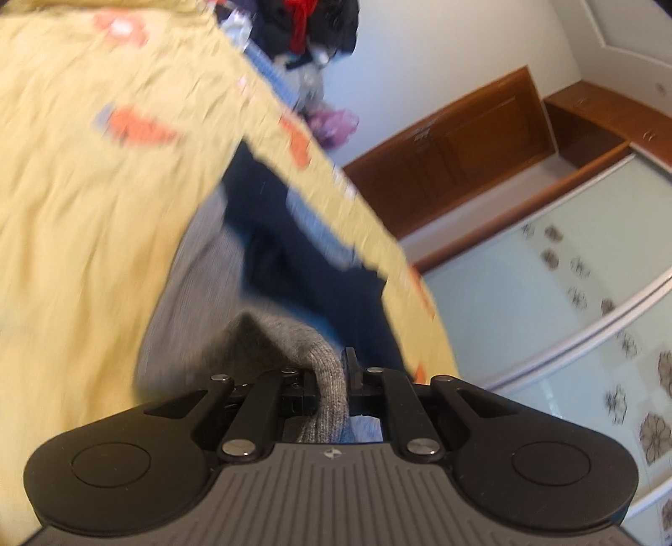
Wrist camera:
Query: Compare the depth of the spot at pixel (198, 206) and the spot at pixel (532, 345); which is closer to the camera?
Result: spot at pixel (198, 206)
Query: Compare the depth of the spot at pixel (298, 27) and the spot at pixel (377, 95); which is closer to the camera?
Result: spot at pixel (298, 27)
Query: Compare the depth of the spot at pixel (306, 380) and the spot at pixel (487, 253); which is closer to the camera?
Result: spot at pixel (306, 380)
